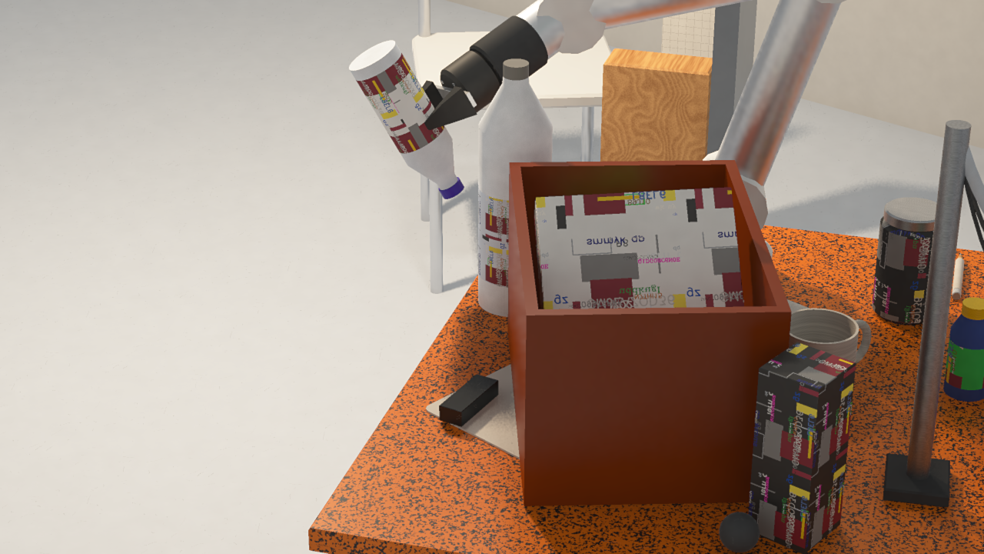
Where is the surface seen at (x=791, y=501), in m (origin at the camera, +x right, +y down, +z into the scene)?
(0.293, 0.220, 1.932)

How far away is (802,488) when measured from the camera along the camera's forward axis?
191.7 centimetres

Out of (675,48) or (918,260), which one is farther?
(675,48)

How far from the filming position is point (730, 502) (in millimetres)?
2025

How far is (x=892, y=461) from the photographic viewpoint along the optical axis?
207.5 centimetres

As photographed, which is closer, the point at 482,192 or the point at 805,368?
the point at 805,368

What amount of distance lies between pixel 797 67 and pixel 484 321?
482 mm

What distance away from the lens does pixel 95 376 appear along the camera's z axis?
3998mm

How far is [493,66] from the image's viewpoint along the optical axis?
8.012 ft

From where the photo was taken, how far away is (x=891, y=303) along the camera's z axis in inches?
93.38

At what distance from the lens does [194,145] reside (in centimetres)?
508.8

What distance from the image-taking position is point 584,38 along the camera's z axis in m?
2.479

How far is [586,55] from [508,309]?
211.2 cm

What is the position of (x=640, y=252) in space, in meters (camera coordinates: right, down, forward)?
(0.155, -0.025, 2.050)

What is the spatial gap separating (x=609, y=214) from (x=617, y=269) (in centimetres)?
6.2

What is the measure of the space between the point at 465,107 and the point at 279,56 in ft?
10.998

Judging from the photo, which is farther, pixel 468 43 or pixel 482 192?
pixel 468 43
